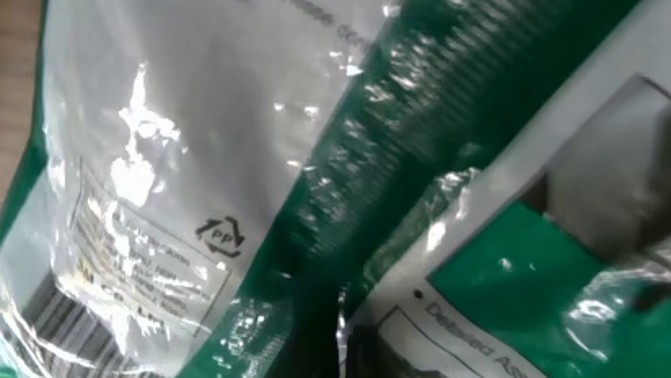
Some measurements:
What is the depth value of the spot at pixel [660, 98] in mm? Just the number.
74
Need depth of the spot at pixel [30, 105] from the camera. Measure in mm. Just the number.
110
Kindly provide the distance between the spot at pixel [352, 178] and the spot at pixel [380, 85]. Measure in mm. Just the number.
17
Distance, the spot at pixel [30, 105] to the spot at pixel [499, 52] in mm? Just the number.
95
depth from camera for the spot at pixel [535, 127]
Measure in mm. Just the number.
81
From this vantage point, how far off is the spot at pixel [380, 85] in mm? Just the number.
85
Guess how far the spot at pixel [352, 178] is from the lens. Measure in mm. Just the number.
92
